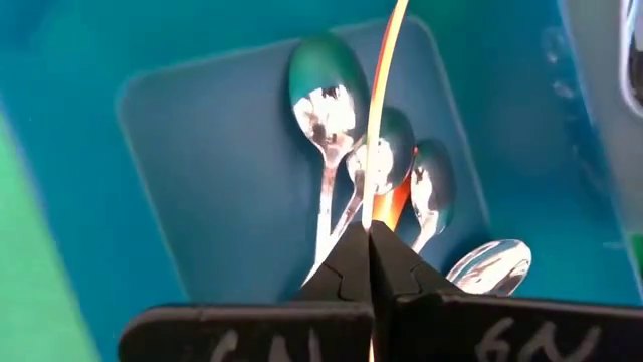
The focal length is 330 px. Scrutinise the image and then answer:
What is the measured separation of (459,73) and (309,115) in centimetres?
9.9

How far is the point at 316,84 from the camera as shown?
16.6 cm

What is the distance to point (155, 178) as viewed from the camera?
0.511 feet

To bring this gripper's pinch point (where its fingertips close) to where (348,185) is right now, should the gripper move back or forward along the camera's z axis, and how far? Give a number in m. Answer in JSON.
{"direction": "forward", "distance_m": 0.068}

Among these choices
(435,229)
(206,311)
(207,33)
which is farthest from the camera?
(435,229)

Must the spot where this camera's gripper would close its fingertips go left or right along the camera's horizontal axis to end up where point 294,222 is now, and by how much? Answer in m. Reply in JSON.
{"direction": "left", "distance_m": 0.026}

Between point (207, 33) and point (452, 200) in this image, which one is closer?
point (207, 33)

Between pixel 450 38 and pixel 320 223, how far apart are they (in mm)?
134

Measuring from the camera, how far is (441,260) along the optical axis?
0.200m

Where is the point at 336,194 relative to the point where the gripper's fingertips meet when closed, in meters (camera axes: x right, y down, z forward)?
(-0.004, -0.012, 0.066)

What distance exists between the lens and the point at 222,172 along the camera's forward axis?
164 millimetres

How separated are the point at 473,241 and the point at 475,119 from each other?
0.254 ft

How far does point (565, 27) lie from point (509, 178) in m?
0.082

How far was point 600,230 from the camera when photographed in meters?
0.159

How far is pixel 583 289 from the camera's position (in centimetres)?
17.4

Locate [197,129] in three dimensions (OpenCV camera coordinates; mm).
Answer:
(-62, -26, 157)

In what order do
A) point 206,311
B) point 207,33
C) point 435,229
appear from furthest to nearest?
point 435,229 > point 207,33 > point 206,311

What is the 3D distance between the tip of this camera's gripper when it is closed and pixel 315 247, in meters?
0.070

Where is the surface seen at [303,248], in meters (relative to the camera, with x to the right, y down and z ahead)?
(-0.011, 0.036, 0.174)

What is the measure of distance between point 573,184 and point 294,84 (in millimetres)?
150

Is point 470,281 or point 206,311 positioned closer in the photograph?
point 206,311

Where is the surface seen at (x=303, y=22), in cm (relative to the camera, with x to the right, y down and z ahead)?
(-1.1, -8.4, 16.9)

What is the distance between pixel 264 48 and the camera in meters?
0.172

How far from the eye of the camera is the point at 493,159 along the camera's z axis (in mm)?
196

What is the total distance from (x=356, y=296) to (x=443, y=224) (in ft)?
0.470

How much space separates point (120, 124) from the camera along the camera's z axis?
0.147 meters
